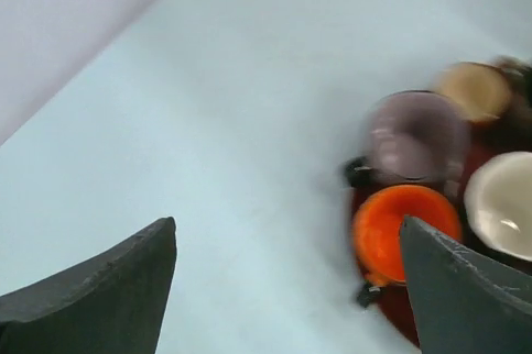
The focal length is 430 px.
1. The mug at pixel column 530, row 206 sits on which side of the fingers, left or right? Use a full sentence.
With the gripper as reference, the mug at pixel column 530, row 206 sits to the right.
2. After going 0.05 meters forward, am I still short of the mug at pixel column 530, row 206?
yes
